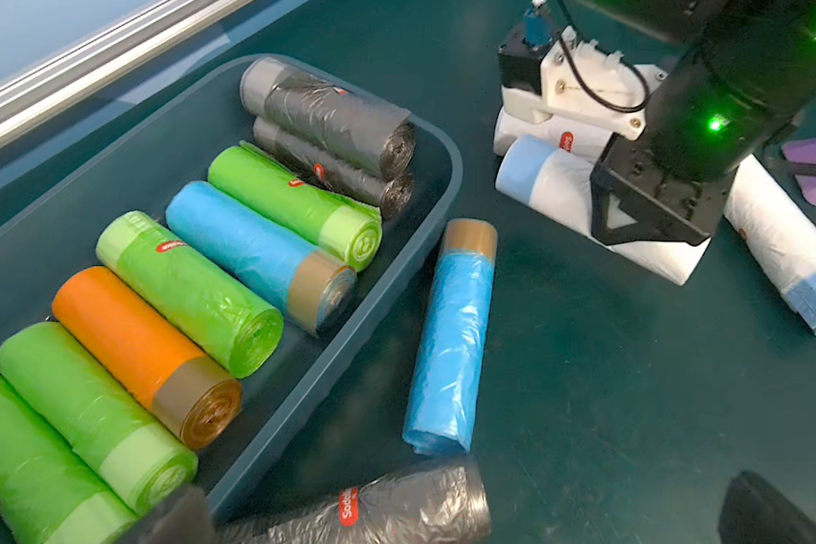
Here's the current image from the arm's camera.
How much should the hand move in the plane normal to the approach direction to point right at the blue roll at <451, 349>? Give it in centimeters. left: 0.5 cm, down: 13.4 cm
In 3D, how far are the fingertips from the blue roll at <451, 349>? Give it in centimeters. 22.7 cm
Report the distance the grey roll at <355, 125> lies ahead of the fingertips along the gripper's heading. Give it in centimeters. 28.8 cm
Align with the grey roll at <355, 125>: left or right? left
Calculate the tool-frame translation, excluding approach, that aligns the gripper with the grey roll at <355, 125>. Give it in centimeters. left: 7.4 cm, down: 3.2 cm
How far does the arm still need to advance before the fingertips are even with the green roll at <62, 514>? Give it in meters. 0.108 m
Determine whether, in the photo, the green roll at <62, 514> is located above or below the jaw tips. below
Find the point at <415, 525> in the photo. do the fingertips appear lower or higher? higher
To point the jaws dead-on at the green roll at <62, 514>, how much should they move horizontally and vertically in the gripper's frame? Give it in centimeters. left: 21.0 cm, down: 17.1 cm
